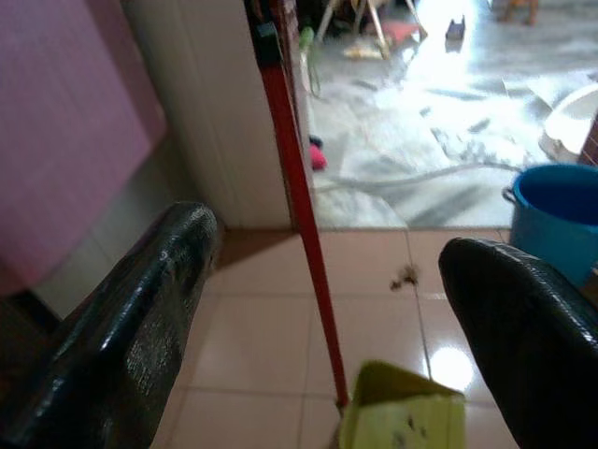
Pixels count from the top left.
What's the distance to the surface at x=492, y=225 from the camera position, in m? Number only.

1.209

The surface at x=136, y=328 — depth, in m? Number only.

0.061

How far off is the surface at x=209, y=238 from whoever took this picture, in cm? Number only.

9.7

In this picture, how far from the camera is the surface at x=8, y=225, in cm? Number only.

53.6

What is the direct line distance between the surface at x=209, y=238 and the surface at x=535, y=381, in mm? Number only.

76

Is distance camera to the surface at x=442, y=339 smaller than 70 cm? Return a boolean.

False

